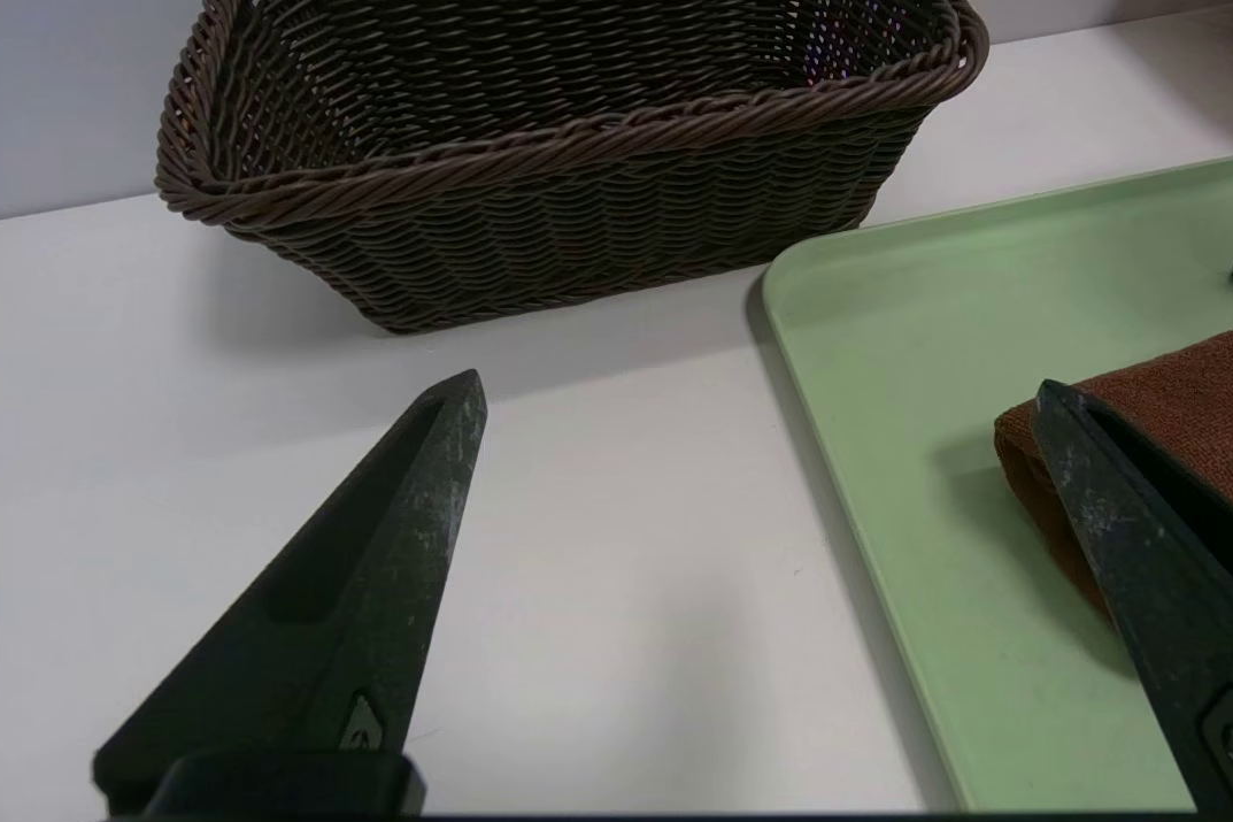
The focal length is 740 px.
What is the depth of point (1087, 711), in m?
0.215
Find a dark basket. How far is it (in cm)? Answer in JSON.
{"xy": [565, 148], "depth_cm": 24.1}
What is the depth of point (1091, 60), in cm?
44.4
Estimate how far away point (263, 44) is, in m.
0.328
